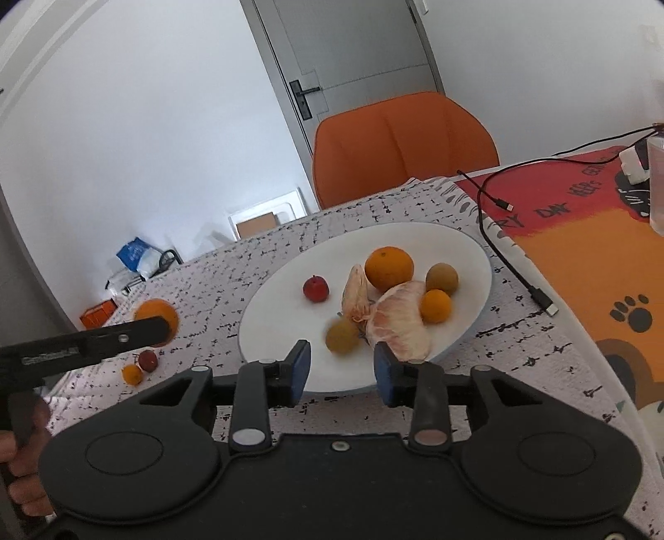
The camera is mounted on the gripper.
How far from the camera would you say the blurred small yellow fruit at 342,337 is (inches)?

8.8 inches

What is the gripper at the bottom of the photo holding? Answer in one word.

Nothing

Given 5 inches, is the small orange fruit at 435,306 nearer the camera than that? Reply YES or NO.

NO

Between the brownish round fruit at 442,278 and the blurred small yellow fruit at 342,337, what's the distance (inches)?

3.5 inches

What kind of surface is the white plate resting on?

The plate rests on a table covered with a white cloth that has a dark, brick-like pattern.

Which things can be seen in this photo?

There is a white plate of assorted small round fruits and peeled citrus pieces, a few more fruits on the table, black cables, an orange chair, a grey door and a black gripper.

How far away does the small red fruit at 316,288 sit from the point where this was shot (inches)?

11.4 inches

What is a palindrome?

A palindrome is a word or phrase that reads the same forwards and backwards, such as "level".

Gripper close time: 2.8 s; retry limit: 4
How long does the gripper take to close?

2.8 s

